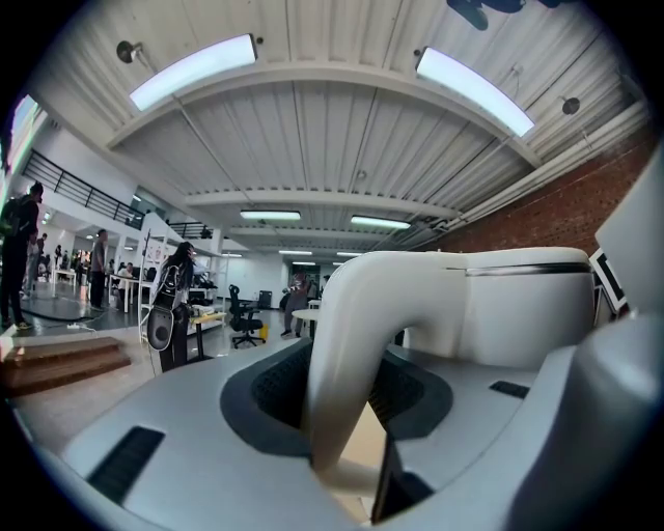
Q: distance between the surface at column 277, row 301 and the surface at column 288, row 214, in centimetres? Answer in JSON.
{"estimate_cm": 348.0}
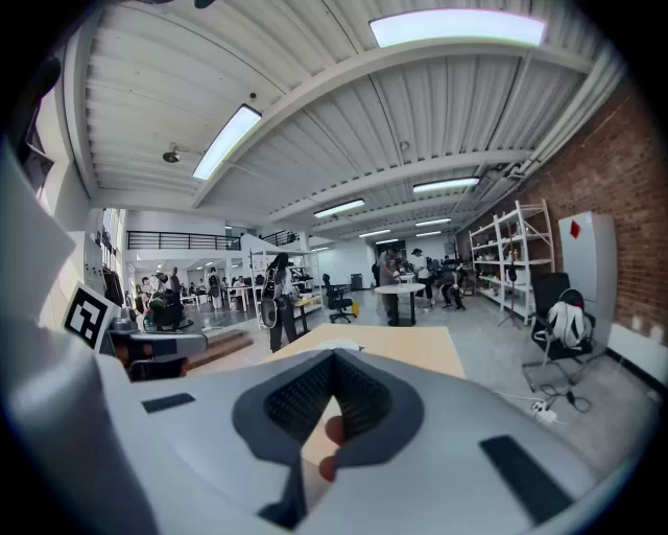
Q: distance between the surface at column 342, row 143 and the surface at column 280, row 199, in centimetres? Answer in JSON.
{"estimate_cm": 185.5}
